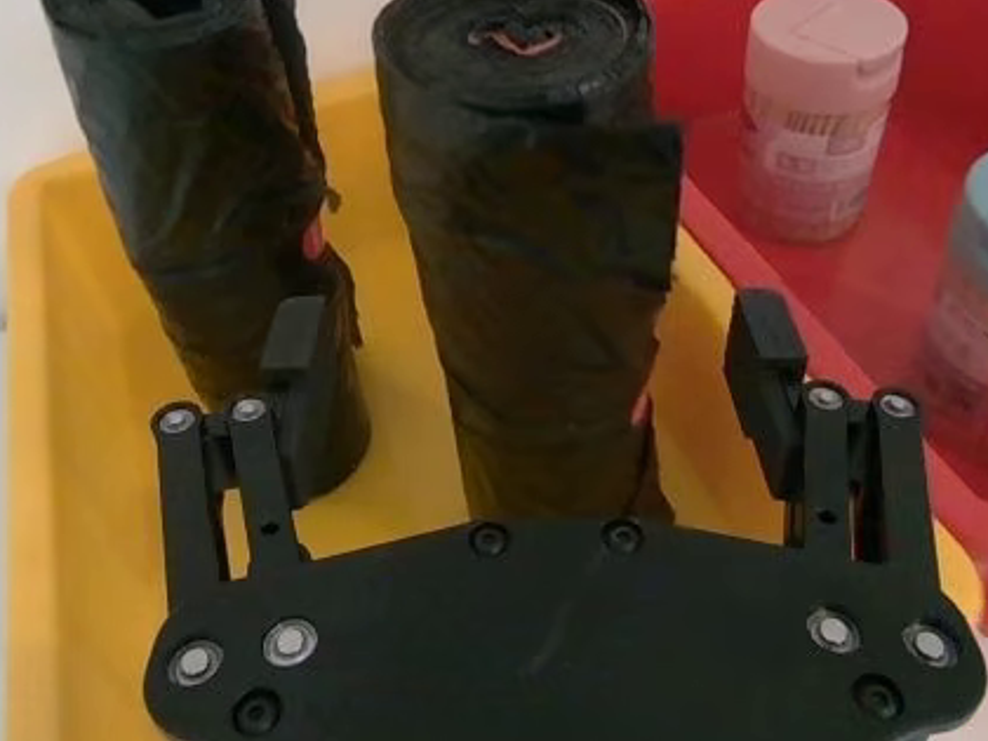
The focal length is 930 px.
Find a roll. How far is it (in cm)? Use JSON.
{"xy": [172, 31], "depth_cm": 18.0}
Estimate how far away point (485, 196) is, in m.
0.150
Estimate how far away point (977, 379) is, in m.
0.260
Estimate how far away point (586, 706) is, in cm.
10.0
